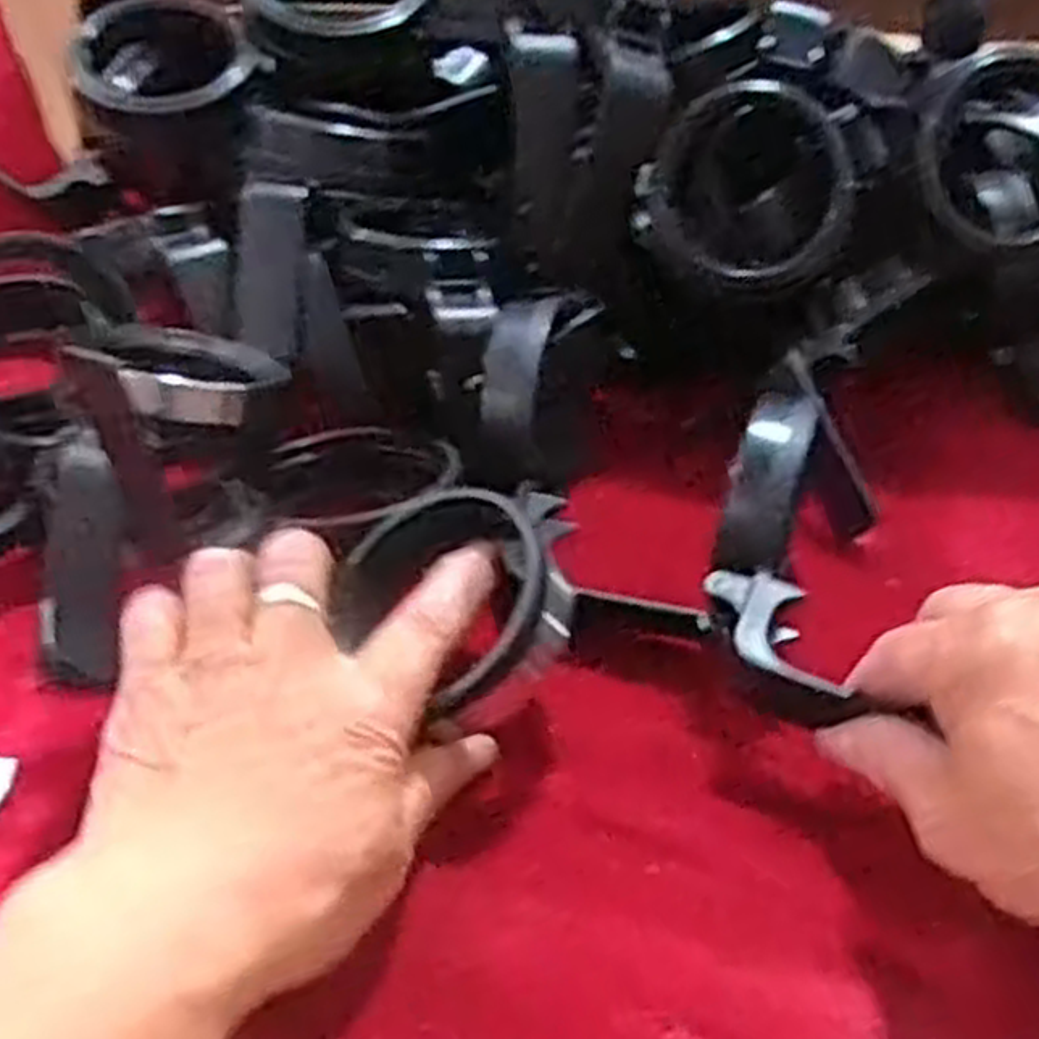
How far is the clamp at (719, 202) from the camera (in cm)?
44.2
